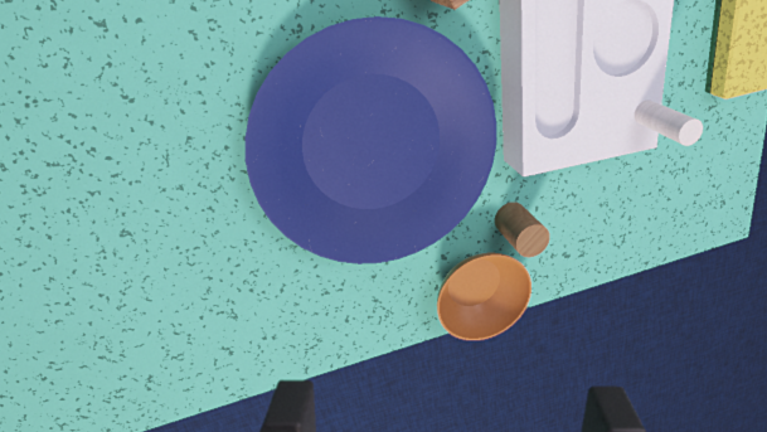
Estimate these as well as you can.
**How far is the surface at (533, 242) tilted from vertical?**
90 degrees

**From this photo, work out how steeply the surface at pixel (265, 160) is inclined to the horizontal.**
25 degrees

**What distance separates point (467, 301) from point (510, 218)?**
90 mm

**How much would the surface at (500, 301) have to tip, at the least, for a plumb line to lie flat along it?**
42 degrees

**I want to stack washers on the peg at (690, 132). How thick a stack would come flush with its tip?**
51 mm

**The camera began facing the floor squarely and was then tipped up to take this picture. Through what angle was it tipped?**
29 degrees

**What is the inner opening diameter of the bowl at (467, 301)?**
81 mm

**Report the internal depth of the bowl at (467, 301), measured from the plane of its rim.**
26 mm

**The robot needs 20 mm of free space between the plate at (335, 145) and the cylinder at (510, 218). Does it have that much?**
Yes

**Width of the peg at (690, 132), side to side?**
18 mm

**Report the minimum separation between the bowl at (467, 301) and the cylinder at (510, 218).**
8 mm

